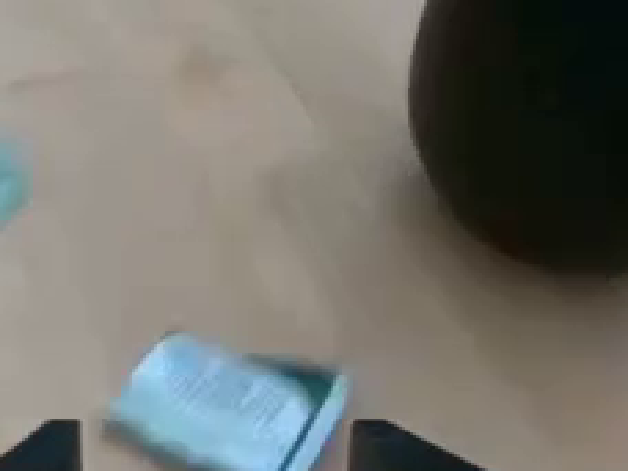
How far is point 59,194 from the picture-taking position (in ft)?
0.870

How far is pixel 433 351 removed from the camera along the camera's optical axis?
24.9cm

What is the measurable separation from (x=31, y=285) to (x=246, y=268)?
0.061 meters

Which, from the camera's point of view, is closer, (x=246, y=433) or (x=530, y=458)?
(x=246, y=433)

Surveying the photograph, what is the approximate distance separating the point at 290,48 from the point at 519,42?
12.9 centimetres

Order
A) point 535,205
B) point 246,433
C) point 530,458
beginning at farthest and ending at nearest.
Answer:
point 535,205
point 530,458
point 246,433

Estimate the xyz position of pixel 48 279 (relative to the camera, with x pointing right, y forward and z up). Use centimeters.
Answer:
(-7.3, 24.0, -1.2)

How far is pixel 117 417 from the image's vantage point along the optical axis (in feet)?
0.687

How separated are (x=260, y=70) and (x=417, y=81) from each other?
7.5 centimetres

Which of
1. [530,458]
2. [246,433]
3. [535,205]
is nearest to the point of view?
[246,433]

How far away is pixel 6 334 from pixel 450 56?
138mm

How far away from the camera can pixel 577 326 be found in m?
0.266

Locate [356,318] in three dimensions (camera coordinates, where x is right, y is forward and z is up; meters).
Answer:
(0.011, 0.252, -0.023)

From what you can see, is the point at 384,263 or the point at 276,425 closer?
the point at 276,425

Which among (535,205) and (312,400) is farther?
(535,205)

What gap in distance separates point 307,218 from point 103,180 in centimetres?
6.4

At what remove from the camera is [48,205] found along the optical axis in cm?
26.0

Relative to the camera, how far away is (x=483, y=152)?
0.255 metres

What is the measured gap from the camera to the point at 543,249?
0.264 meters

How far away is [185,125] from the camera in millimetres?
299

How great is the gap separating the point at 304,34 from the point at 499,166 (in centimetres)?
12.6

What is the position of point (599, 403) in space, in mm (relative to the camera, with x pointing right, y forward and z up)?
(71, 248, -44)

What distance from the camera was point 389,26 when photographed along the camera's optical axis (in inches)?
14.42
